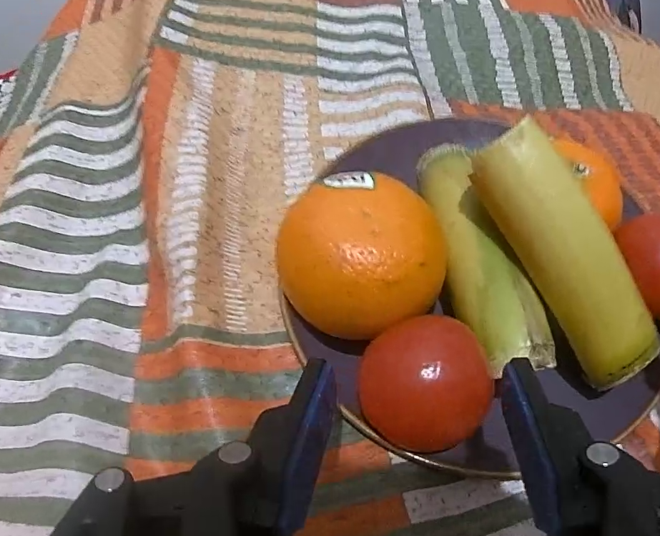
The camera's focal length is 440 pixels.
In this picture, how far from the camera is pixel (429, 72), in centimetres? 31 centimetres
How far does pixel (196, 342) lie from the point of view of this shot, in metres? 0.17 metres
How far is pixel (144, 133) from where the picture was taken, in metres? 0.22 metres
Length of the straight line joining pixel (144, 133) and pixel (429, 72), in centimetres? 21 centimetres
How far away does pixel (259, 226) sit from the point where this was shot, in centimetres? 22 centimetres
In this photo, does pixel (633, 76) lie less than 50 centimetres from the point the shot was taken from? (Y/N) Y
